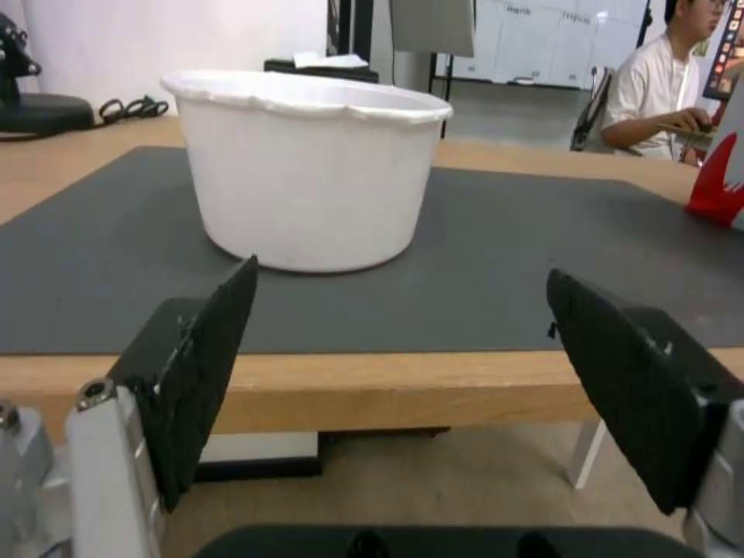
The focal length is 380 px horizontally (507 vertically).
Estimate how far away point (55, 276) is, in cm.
25.5
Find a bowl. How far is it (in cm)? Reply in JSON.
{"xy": [305, 166], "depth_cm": 24.6}
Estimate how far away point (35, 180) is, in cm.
39.2
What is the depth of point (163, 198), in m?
0.379
